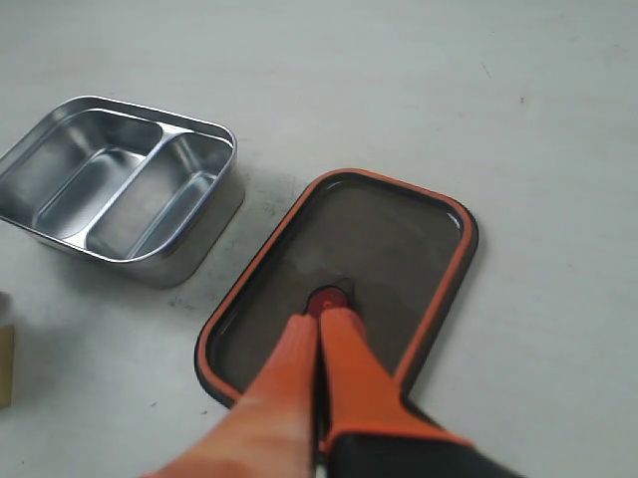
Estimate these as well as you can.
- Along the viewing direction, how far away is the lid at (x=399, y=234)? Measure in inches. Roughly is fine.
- approximately 16 inches
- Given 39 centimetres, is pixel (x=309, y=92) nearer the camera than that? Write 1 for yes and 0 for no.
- 0
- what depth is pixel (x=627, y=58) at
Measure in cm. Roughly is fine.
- approximately 49 centimetres
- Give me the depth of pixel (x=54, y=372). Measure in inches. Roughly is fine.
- approximately 15 inches
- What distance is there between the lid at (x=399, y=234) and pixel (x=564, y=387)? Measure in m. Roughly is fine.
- approximately 0.16 metres
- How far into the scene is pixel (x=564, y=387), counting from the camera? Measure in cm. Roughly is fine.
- approximately 31 centimetres
